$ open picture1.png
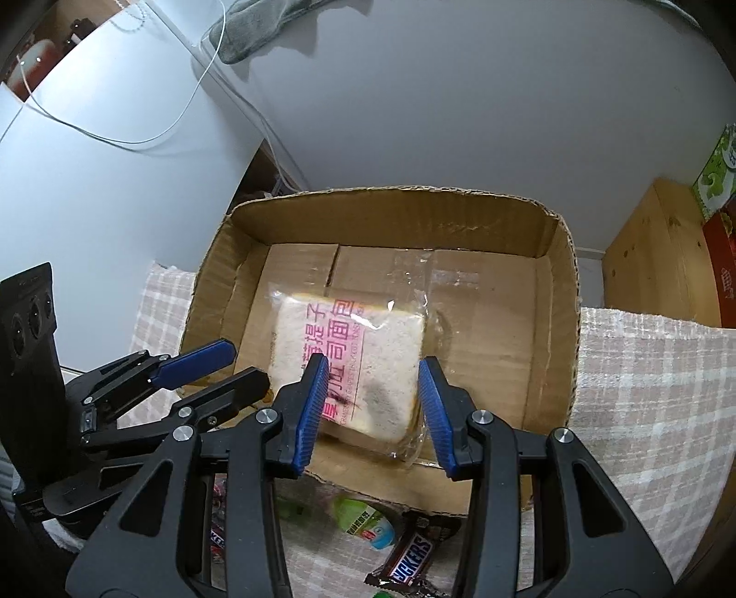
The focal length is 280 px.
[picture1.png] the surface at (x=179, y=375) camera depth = 13.9 cm
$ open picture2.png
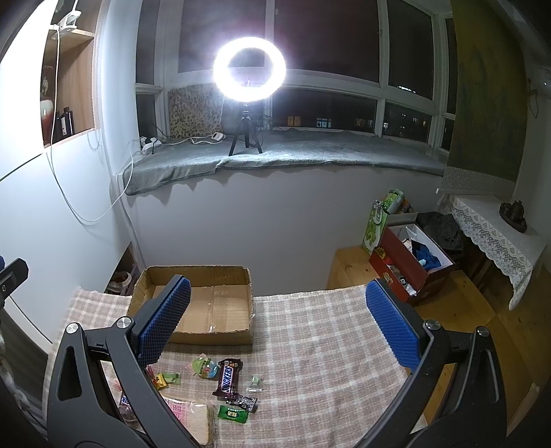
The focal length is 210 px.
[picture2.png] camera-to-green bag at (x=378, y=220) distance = 85.7 cm
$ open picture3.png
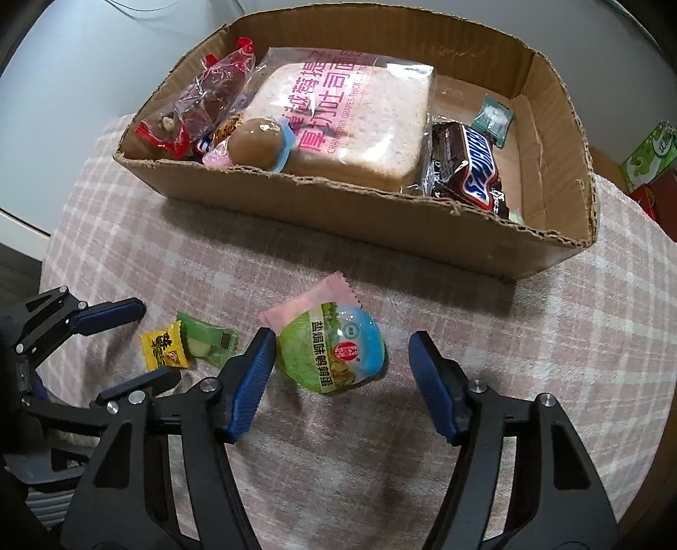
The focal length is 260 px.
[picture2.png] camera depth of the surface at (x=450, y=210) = 89.4 cm
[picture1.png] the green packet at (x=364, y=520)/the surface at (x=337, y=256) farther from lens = the surface at (x=337, y=256)
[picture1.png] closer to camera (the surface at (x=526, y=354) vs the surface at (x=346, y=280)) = the surface at (x=526, y=354)
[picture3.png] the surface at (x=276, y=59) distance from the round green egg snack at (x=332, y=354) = 17.1 cm
